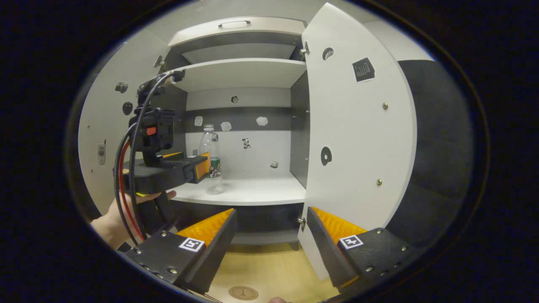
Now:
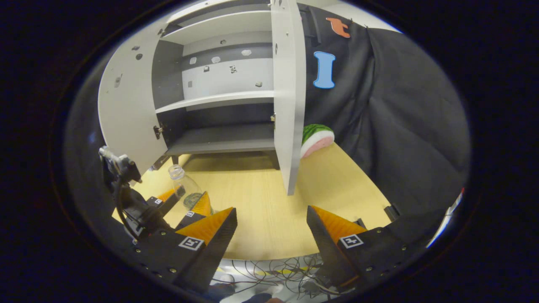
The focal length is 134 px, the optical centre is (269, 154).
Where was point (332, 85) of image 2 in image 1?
hidden
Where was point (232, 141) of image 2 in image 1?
[252, 235]
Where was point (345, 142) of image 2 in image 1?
hidden
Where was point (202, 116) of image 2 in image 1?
hidden
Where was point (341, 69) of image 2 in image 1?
hidden
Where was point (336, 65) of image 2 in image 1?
hidden
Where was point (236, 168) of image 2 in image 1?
[254, 255]
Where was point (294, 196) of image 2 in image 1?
[316, 277]
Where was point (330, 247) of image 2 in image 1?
on the gripper
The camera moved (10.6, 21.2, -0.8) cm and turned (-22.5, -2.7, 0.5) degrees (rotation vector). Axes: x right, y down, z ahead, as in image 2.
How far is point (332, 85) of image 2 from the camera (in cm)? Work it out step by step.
Same point in image 1: hidden, so can't triangulate
Depth by eye ≈ 63.2 cm
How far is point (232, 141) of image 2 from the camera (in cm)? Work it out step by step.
Same point in image 1: (252, 235)
Lens distortion: too large to triangulate
Depth by eye ≈ 51.3 cm
